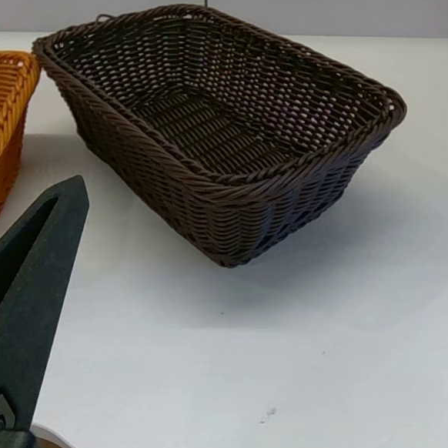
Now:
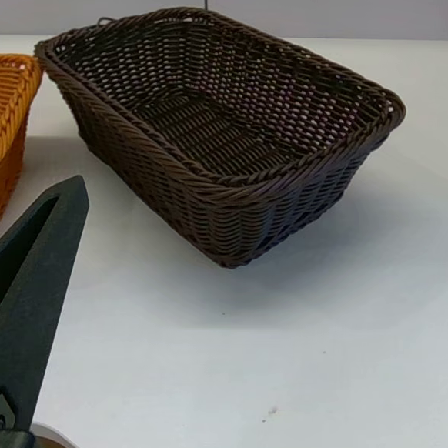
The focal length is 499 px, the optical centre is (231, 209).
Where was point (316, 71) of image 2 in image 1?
[317, 69]
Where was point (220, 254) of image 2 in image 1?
[219, 253]
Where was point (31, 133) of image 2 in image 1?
[29, 131]
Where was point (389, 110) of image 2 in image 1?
[390, 108]
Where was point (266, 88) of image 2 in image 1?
[266, 86]
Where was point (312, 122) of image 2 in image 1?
[313, 120]
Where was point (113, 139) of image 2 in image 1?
[112, 137]
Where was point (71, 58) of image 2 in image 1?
[69, 56]
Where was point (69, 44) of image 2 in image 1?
[68, 41]
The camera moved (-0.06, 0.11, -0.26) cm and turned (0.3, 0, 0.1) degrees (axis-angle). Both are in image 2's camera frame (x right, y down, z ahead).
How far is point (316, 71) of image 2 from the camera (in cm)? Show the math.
In image 1: (317, 69)
Lens distortion: small
Corrected for the turn = (317, 69) rotated by (-0.3, 0, -0.1) degrees = (317, 72)
Parallax in x = 317 - 316 = 1 px, too small to triangulate
Estimated depth: about 46.3 cm
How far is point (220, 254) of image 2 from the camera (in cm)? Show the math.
In image 1: (219, 253)
Lens distortion: small
Corrected for the turn = (219, 253) rotated by (-0.3, 0, -0.1) degrees = (219, 256)
Parallax in y = 256 - 254 = 2 px, too small to triangulate
Estimated depth: about 38.1 cm
